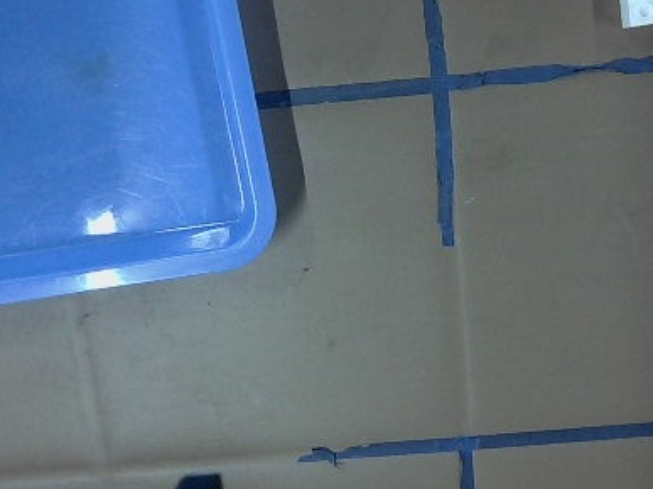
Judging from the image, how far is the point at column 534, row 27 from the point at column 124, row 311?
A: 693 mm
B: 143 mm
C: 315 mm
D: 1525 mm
C
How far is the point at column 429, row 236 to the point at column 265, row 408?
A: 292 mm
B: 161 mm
B
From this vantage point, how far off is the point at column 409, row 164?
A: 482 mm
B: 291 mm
A
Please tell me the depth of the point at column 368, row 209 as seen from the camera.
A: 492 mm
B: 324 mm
A
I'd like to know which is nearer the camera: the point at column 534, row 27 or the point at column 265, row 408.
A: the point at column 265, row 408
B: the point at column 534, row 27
B
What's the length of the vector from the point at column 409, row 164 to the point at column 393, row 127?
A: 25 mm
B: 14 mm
A
